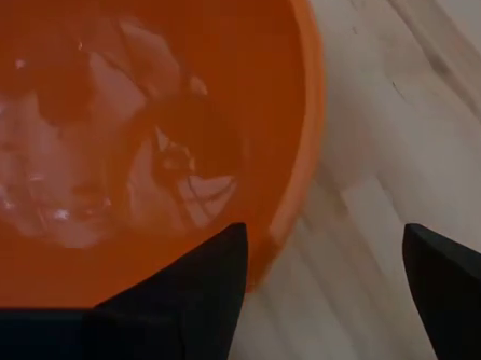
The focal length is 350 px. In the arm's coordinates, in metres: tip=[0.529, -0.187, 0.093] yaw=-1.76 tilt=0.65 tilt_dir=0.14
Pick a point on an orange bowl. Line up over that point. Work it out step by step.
Orange bowl: at (134, 91)
Spot straight below the gripper: (348, 251)
Error right in the image: about -0.113 m
Error up in the image: about 0.087 m
Image right, in the arm's axes = (cos(yaw), sin(yaw)) = (cos(-1.76), sin(-1.76)) = (-0.188, -0.982)
Image up, in the arm's axes = (-sin(yaw), cos(yaw)) = (0.982, -0.188)
Move = error right * image right + error up * image up = -0.113 * (-0.188, -0.982) + 0.087 * (0.982, -0.188) = (0.107, 0.095) m
New position = tip + move = (0.529, -0.187) + (0.107, 0.095) = (0.636, -0.092) m
Length of the move = sqrt(0.107^2 + 0.095^2) = 0.143 m
Lined up to begin with (within 0.02 m)? 0.143 >= 0.02, so no
